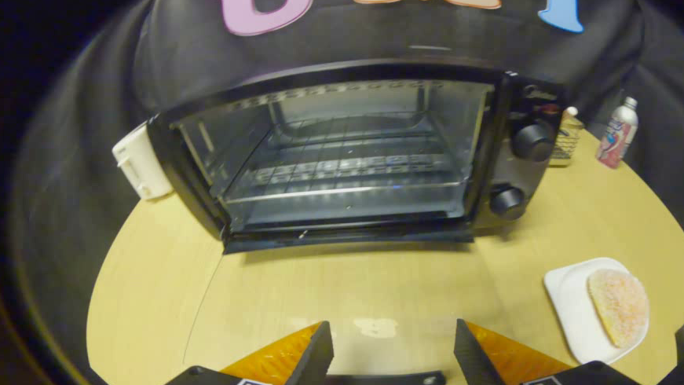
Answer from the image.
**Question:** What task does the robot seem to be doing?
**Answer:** It seems to be getting ready to use the appliance on the table, perhaps to heat some food.

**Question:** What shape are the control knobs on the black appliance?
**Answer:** Round

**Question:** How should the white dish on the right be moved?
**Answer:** Keep it level so the food stays on

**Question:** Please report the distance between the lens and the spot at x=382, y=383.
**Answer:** Its depth is about 14.8 cm.

